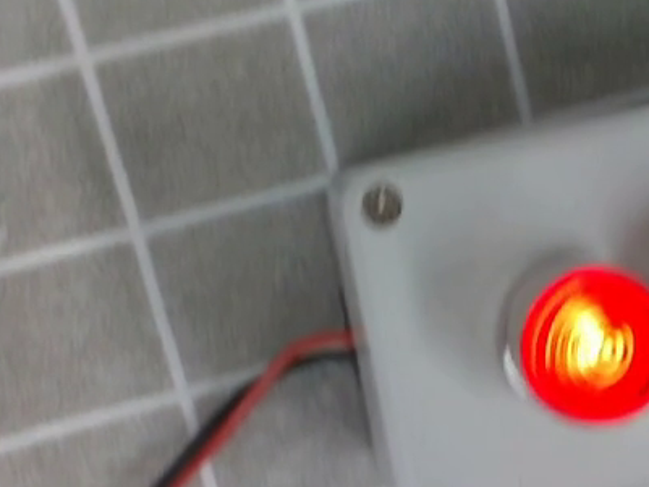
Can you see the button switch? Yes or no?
yes

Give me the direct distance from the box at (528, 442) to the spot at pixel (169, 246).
About 0.101 metres, straight-line.

